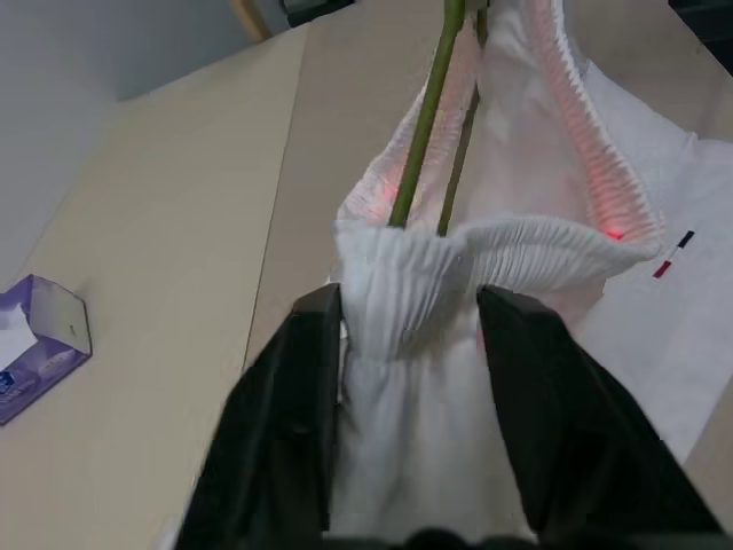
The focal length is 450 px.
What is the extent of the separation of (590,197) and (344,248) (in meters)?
0.078

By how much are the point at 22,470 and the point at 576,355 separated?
0.461 meters

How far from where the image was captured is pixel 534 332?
7.7 centimetres

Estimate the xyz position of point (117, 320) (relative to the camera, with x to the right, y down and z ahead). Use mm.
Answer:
(-242, 39, 437)

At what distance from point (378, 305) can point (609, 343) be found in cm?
19.4

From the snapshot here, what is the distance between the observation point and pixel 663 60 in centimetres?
34.4

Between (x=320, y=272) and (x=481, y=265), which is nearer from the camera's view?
(x=481, y=265)

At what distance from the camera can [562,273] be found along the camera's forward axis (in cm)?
11.2

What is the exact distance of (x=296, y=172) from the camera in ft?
1.489

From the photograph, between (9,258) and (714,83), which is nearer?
(714,83)

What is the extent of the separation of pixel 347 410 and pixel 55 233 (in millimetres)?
673

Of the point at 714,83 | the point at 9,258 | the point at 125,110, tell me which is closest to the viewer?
the point at 714,83

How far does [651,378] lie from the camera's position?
0.714 feet

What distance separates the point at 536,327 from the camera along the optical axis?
0.078 meters

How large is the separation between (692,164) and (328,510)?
0.965 feet

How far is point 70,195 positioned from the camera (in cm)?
65.7

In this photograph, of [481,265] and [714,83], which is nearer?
[481,265]

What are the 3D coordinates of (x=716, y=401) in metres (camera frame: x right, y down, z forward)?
(0.159, 0.055, 0.203)

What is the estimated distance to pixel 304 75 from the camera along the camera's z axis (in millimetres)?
573

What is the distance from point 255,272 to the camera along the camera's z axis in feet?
1.286

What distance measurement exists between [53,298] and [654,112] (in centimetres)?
54.5

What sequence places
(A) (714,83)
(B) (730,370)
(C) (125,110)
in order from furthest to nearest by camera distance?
(C) (125,110), (A) (714,83), (B) (730,370)

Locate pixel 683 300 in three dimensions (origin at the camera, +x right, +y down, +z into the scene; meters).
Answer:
(0.164, 0.010, 0.231)
